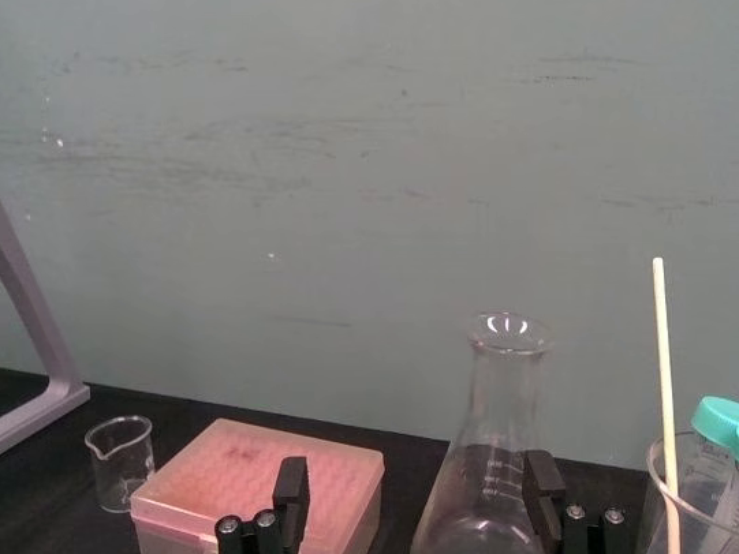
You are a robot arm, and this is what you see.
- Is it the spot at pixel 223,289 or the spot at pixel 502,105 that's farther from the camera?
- the spot at pixel 223,289
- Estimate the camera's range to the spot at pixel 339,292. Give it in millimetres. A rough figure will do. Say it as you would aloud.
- seven hundred one millimetres
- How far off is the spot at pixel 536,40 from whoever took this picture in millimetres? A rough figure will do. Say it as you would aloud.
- five hundred forty-nine millimetres
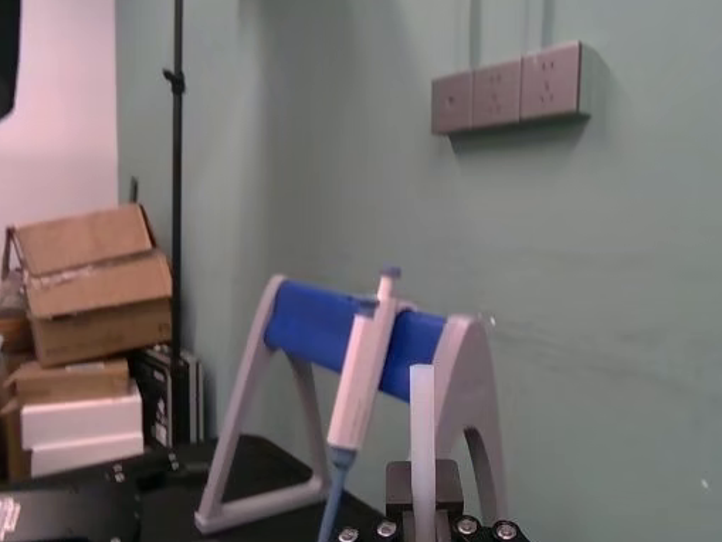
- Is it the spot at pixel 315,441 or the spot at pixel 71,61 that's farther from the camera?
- the spot at pixel 71,61
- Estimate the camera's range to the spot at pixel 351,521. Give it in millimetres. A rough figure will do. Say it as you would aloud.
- six hundred twenty-five millimetres
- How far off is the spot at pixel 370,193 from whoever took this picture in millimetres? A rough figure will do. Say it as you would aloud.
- one thousand seventy-two millimetres
